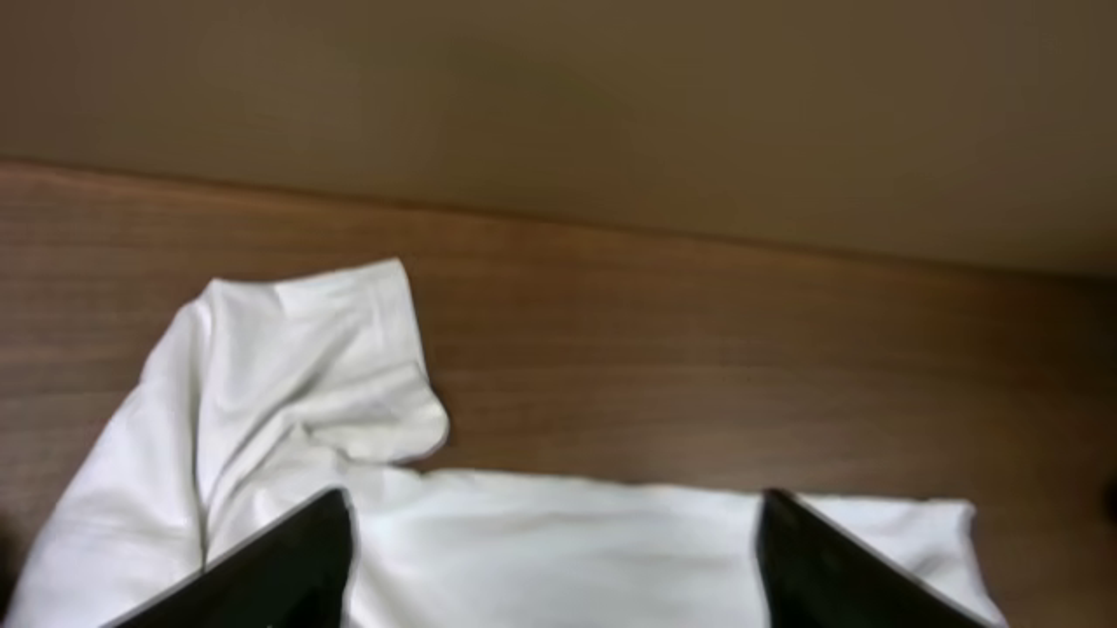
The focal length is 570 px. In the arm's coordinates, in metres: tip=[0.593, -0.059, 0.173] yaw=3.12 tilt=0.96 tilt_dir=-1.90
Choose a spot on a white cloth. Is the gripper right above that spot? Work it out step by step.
White cloth: pixel (276, 409)
Going straight down, the gripper lands at: (388, 553)
Offset right in the image ≈ -0.055 m
Offset up in the image ≈ 0.057 m
Image right, in the arm's axes = (cos(yaw), sin(yaw)) = (cos(3.12), sin(3.12)) = (-1.000, 0.022)
Image up, in the arm's axes = (-sin(yaw), cos(yaw)) = (-0.022, -1.000)
Move = offset right × image right + offset up × image up = -0.055 × (-1.000, 0.022) + 0.057 × (-0.022, -1.000) = (0.054, -0.058) m
New position = tip + move = (0.593, -0.059) + (0.054, -0.058) = (0.647, -0.117) m
Distance to move = √(0.054² + (-0.058)²) = 0.079 m
Lined up (within 0.02 m)? 0.079 ≥ 0.02, so no
